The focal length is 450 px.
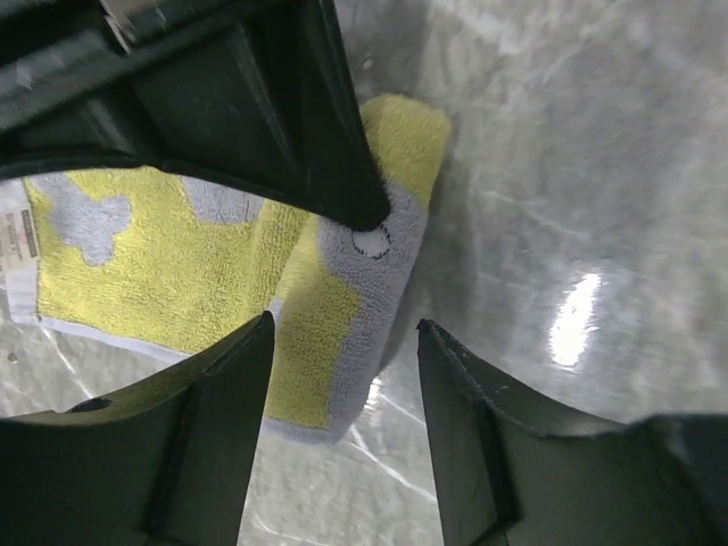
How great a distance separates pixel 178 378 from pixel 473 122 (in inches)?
5.77

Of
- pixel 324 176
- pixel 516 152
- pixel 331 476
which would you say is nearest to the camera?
pixel 324 176

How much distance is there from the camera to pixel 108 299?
0.770 feet

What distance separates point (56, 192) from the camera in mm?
234

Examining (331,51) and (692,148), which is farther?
(692,148)

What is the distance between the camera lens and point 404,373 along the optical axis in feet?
0.663

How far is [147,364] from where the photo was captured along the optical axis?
236mm

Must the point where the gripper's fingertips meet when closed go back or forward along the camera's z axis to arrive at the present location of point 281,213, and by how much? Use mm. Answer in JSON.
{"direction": "forward", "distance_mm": 45}

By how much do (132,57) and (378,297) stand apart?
0.102 meters

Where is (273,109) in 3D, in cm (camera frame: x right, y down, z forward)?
(-2.5, -4.6, 12.3)

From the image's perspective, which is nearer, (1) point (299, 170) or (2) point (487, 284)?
(1) point (299, 170)

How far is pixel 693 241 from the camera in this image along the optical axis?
166mm

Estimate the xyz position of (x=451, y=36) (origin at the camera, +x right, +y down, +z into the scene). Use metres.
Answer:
(0.035, -0.095, 0.176)

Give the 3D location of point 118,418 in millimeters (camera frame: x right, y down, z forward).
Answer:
(-35, 21, 64)

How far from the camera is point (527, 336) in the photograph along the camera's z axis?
0.612ft

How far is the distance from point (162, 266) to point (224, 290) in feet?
0.125

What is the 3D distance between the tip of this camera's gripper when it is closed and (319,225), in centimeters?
3.8

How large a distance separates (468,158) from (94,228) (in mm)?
191

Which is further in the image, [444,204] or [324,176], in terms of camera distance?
[444,204]

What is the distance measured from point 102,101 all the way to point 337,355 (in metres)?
0.103

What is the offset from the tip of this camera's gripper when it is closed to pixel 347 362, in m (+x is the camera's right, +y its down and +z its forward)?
(0.001, 0.014, 0.012)

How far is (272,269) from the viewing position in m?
0.200

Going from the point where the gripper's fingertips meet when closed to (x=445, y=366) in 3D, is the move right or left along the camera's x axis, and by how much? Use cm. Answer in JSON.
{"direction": "right", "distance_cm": 2.5}

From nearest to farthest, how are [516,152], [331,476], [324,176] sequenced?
[324,176]
[516,152]
[331,476]

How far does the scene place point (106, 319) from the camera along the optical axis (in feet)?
0.777

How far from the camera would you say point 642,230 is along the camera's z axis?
17.0 cm

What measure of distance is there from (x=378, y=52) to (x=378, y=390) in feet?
0.485
